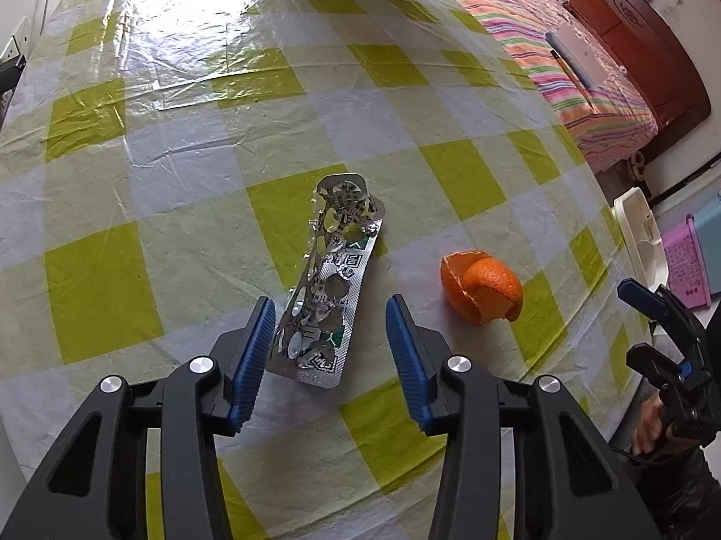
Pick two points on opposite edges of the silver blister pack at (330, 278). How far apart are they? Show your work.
Actual size ≈ 2.6 cm
Opposite edges: (303, 271), (361, 286)
Size in the image = sqrt((361 - 303)^2 + (286 - 271)^2) = 60 px
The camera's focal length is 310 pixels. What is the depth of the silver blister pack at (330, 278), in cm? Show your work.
Distance from the camera = focal length * actual size / size in the image = 310 * 2.6 / 60 = 13.4 cm
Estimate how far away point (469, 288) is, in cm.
13.5
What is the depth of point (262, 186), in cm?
15.4
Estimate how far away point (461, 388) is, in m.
0.067
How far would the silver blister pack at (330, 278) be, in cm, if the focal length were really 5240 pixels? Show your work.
Distance from the camera = focal length * actual size / size in the image = 5240 * 2.6 / 60 = 227.1 cm
